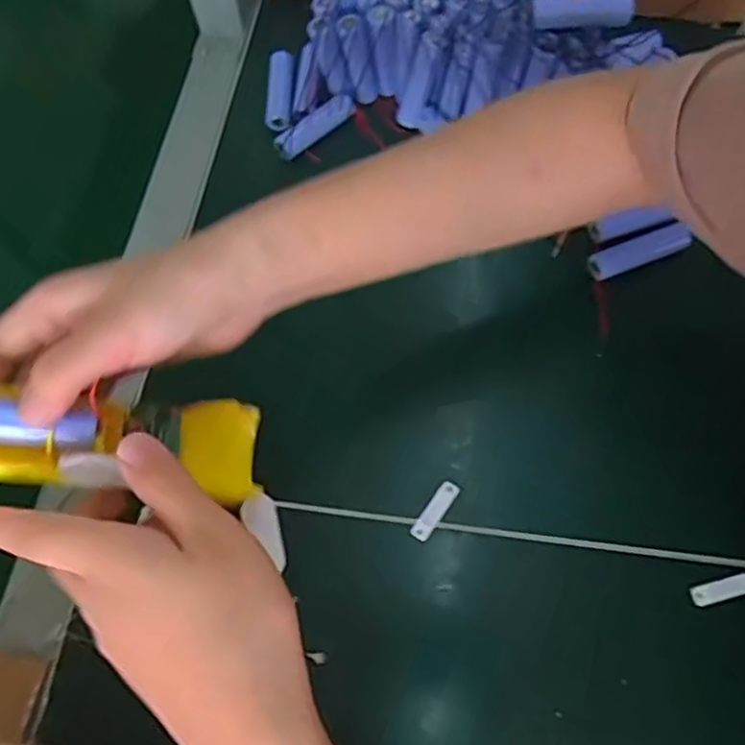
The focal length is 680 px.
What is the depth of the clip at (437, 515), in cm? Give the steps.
Opposite edges: (454, 483), (415, 538)
Actual span ≈ 3.8 cm
Apparent span = √((454 - 415)² + (538 - 483)²) = 67 px
Distance from the camera = focal length · actual span / apparent span = 680 · 3.8 / 67 = 38.6 cm
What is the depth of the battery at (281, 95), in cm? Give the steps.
Opposite edges: (283, 49), (276, 132)
Actual span ≈ 6.2 cm
Apparent span = √((283 - 276)² + (132 - 49)²) = 83 px
Distance from the camera = focal length · actual span / apparent span = 680 · 6.2 / 83 = 50.8 cm
